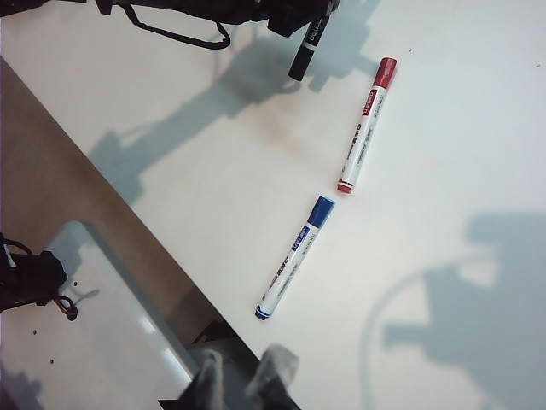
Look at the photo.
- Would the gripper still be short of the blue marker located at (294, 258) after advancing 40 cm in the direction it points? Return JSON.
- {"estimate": false}
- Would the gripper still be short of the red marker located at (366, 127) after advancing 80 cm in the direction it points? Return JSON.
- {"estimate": false}
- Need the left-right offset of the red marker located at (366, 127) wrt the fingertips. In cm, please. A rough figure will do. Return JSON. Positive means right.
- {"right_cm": 9}
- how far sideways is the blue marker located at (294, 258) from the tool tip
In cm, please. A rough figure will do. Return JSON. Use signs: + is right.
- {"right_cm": 2}
